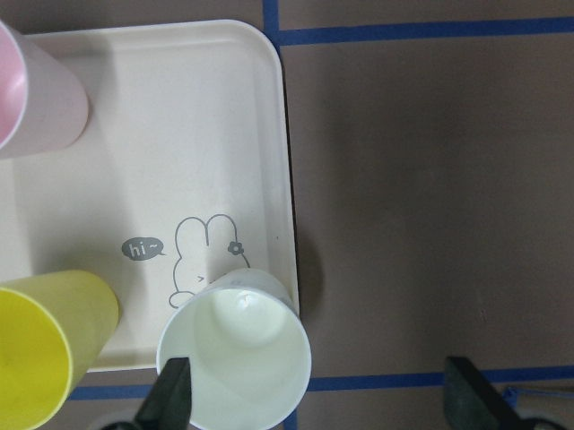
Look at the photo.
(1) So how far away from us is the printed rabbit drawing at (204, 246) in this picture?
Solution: It's 28.6 cm away.
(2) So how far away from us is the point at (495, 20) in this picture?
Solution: It's 27.1 cm away.
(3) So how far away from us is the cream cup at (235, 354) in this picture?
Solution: It's 28.1 cm away.
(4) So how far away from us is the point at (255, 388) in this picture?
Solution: It's 24.4 cm away.
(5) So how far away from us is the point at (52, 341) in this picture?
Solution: It's 26.8 cm away.
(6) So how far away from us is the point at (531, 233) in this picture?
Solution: It's 28.7 cm away.
